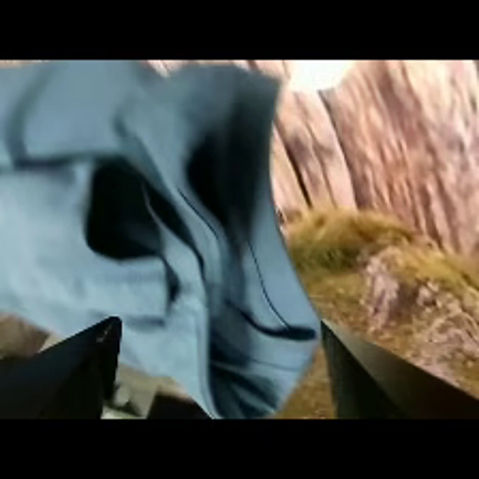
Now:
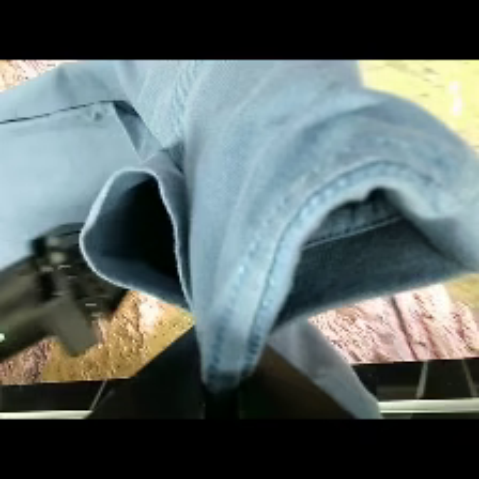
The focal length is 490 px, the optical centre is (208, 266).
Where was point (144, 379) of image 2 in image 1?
on the gripper
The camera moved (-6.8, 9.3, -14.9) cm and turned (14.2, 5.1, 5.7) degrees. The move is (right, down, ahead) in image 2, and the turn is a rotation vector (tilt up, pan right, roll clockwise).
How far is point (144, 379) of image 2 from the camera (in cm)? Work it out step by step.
Same point in image 1: it moves with the camera, so can't triangulate
Depth ~ 13.8 cm
